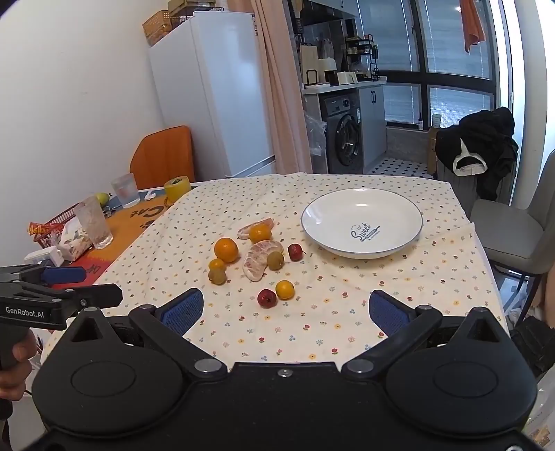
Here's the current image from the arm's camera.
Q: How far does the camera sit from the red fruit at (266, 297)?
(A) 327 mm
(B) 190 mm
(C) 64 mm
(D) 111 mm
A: (A) 327 mm
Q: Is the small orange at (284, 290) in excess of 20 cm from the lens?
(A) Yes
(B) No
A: (A) Yes
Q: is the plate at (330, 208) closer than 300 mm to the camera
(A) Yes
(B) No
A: (B) No
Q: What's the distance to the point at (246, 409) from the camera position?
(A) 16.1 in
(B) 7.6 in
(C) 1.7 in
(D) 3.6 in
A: (C) 1.7 in
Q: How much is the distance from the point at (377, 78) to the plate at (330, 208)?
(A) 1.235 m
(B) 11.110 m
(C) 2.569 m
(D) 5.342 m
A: (C) 2.569 m
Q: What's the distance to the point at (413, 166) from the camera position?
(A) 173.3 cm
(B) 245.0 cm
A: (B) 245.0 cm
